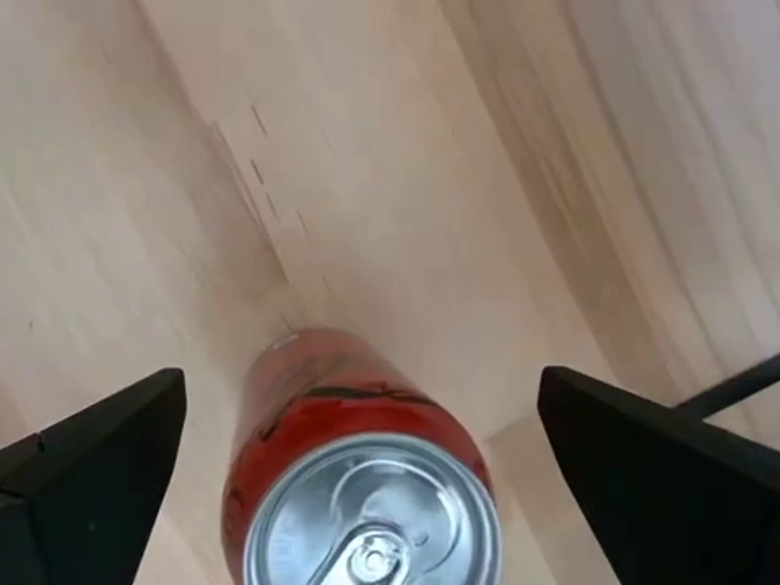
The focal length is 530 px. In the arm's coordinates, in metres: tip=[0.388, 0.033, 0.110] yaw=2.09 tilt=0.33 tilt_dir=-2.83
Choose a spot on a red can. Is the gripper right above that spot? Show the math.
Red can: pixel (348, 486)
Going straight down, the gripper lands at: (361, 371)
Error right in the image ~ -0.006 m
Error up in the image ~ -0.020 m
Image right, in the arm's axes = (cos(yaw), sin(yaw)) = (cos(2.09), sin(2.09)) = (-0.496, 0.868)
Image up, in the arm's axes = (-sin(yaw), cos(yaw)) = (-0.868, -0.496)
Move = error right * image right + error up * image up = -0.006 * (-0.496, 0.868) + (-0.020) * (-0.868, -0.496) = (0.020, 0.005) m
Goal = tip + move = (0.388, 0.033) + (0.020, 0.005) = (0.408, 0.038) m
Length of the move = sqrt(0.020**2 + 0.005**2) = 0.021 m
Lined up (within 0.02 m)? 0.021 >= 0.02, so no
